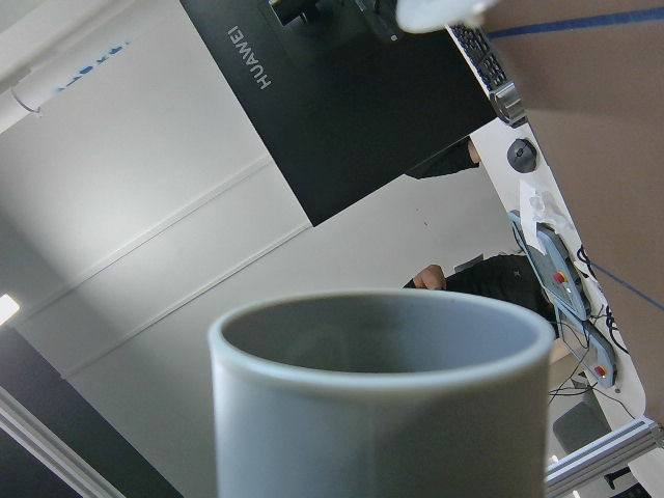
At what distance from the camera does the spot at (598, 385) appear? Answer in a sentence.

The range from the camera to the spot at (598, 385) is 1673 millimetres.

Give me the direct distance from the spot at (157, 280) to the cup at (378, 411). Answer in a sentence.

The segment joining the spot at (157, 280) and the cup at (378, 411) has a length of 2936 millimetres.

